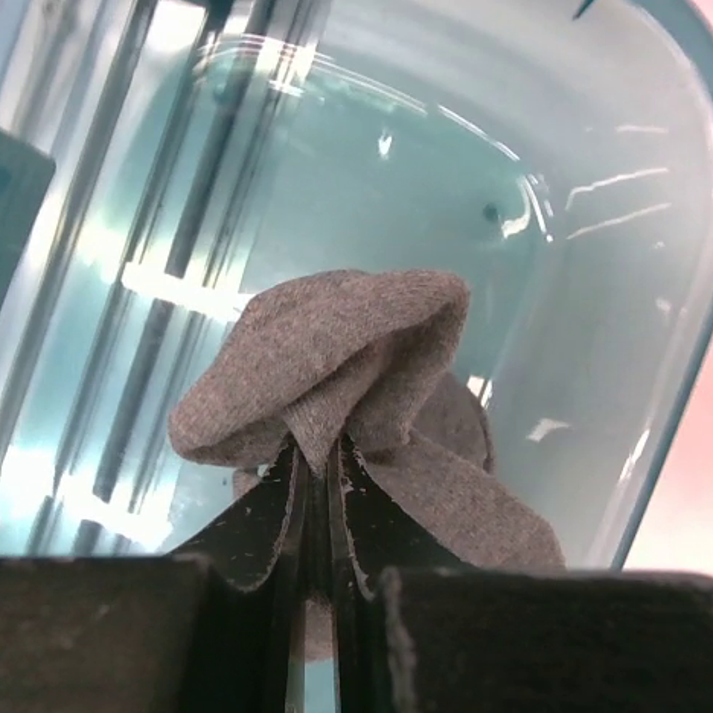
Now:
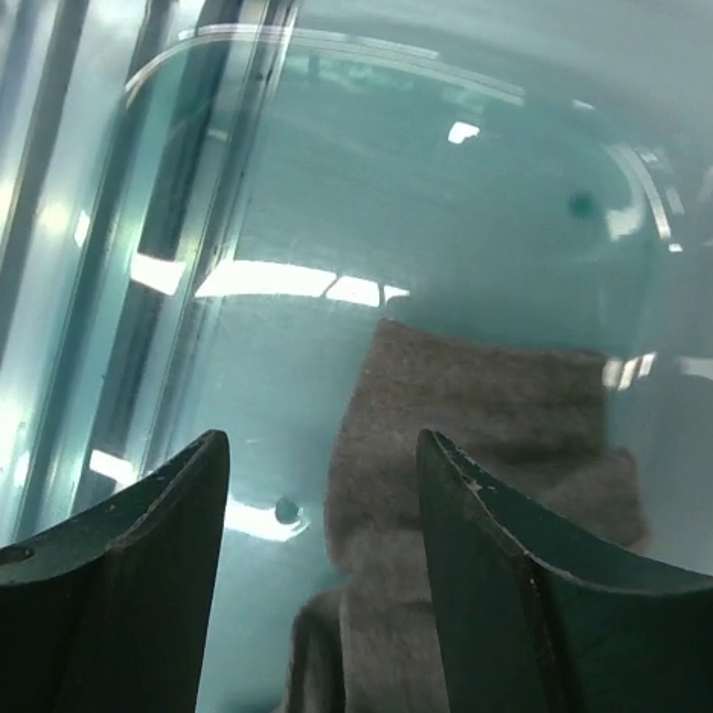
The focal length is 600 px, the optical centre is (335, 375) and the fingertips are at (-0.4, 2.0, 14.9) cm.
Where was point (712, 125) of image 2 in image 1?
[573, 162]
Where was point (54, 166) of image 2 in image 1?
[98, 188]
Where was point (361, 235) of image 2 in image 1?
[338, 242]
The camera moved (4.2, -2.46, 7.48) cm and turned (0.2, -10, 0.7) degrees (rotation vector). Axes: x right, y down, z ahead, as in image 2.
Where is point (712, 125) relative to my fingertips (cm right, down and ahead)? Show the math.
Same point in image 1: (573, 162)
Lens distortion: small
Without the rotation = (573, 162) rotated by (-0.2, 10, -0.7) degrees = (701, 141)
Parallax in y = 141 - 125 = 16 px
Pixels from centre = 141 - 375 = -234 px
Depth = (focal length * move down - pixels from centre * move ahead) / parallax = (600 * (-2.46) - (-234) * 7.48) / 16 = (-1476 - (-1750.32)) / 16 = 274.32 / 16 = 17.1 cm
Right of the camera ≈ 10.9 cm
Down from the camera ≈ -7.3 cm
Offset = (right, down, depth) - fingertips = (10.9, -7.3, 17.1) - (-0.4, 2.0, 14.9) = (11.3, -9.3, 2.2) cm
If I closed now, would that point be between the fingertips? no
